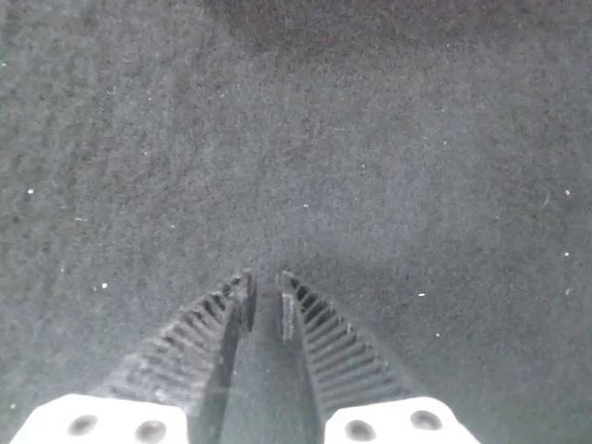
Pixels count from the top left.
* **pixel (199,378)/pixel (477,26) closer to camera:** pixel (199,378)
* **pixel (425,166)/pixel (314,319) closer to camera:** pixel (314,319)
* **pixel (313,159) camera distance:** 13.8 cm
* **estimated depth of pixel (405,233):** 13.7 cm
